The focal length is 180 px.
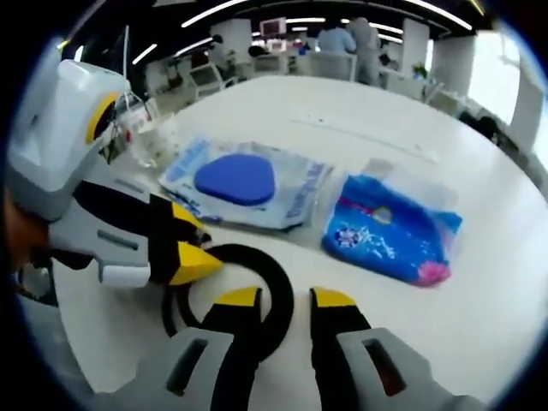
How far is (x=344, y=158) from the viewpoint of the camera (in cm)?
23.8

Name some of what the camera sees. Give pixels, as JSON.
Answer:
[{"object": "coiled black cable", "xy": [282, 295]}]

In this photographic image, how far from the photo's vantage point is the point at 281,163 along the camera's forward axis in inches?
8.59

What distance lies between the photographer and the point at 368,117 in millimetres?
343

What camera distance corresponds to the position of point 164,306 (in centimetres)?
11.9

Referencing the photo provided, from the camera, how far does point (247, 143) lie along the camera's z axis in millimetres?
252

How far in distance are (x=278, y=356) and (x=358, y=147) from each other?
11.24 inches

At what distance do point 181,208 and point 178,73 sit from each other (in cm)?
568.3

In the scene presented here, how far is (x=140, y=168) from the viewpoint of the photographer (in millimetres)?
278

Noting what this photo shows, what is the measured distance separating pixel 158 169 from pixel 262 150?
19.2 centimetres

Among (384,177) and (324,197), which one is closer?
(384,177)

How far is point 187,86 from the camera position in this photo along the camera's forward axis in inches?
145.57

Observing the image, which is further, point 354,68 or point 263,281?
point 354,68

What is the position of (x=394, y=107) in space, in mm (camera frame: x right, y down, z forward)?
(347, -315, 418)

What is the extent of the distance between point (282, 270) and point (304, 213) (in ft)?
0.16

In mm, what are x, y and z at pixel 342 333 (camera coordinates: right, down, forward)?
(26, 54, 61)

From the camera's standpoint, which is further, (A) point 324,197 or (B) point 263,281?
(A) point 324,197
